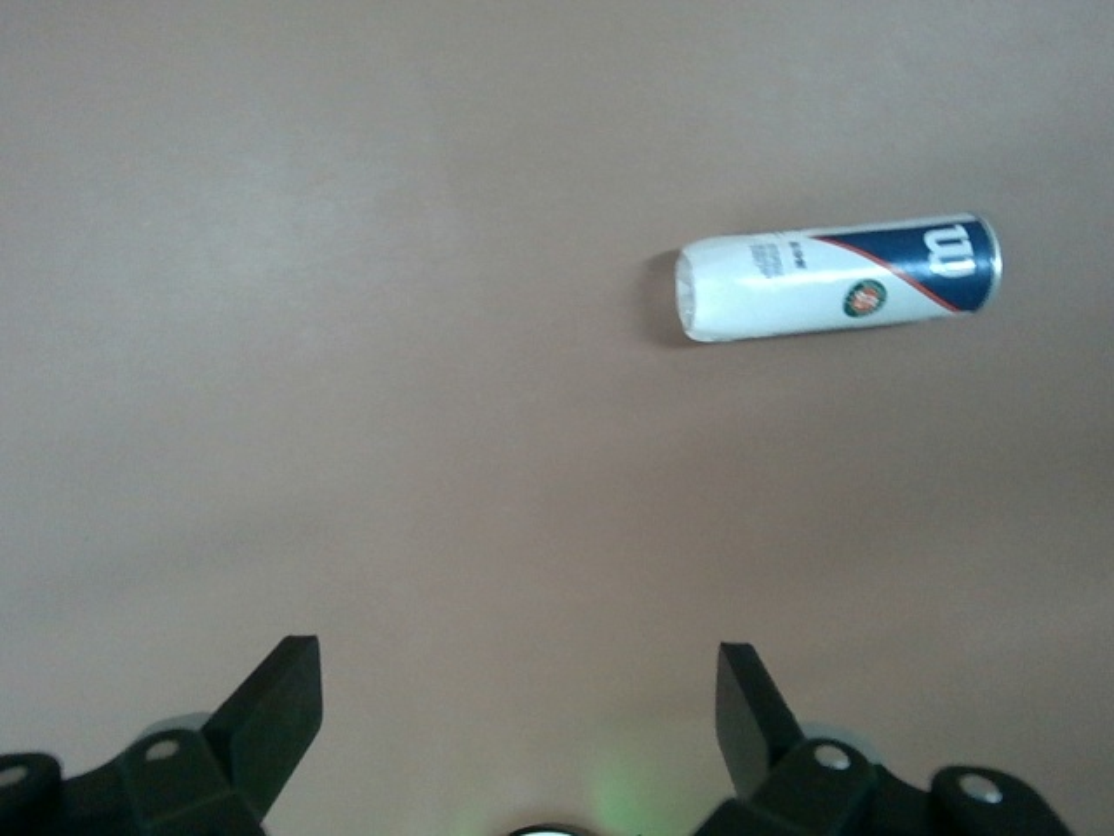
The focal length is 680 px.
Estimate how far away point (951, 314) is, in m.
0.487
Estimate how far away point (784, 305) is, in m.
0.468
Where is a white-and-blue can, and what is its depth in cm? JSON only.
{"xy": [839, 277], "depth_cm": 46.2}
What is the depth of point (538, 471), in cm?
57.1
